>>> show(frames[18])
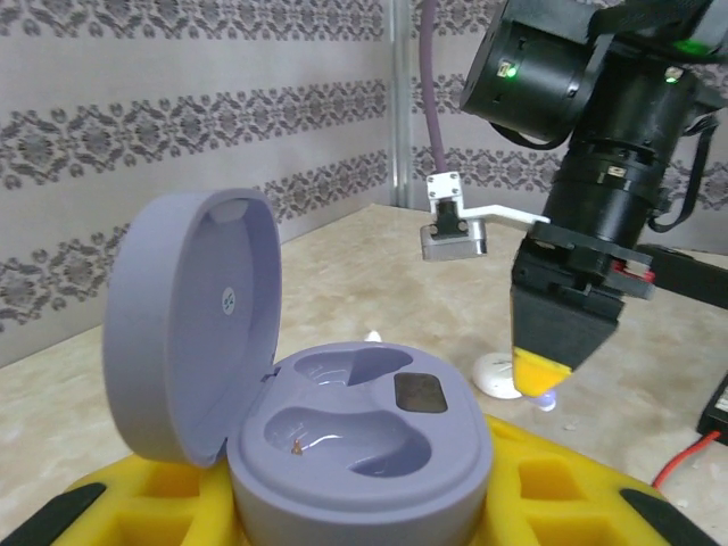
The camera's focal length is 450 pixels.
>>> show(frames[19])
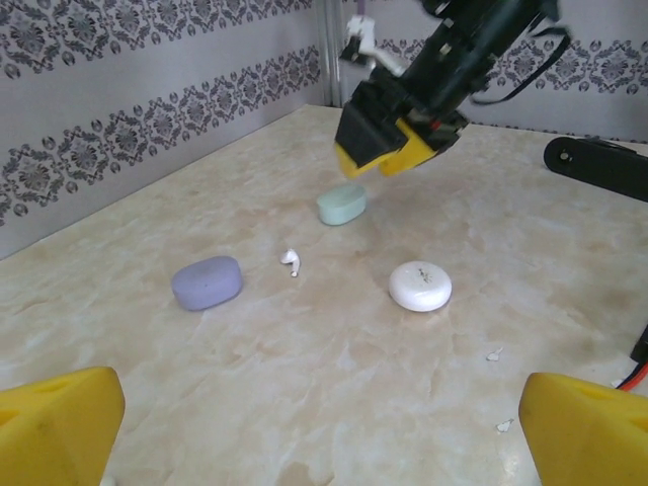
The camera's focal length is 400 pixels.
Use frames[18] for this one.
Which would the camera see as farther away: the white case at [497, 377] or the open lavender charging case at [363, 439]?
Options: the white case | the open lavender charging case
the white case
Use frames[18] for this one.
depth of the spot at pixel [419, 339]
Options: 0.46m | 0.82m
0.46m
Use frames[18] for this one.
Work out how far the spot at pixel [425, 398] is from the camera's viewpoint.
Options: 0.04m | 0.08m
0.08m
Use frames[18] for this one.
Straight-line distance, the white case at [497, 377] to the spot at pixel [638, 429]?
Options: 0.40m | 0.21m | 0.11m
0.11m
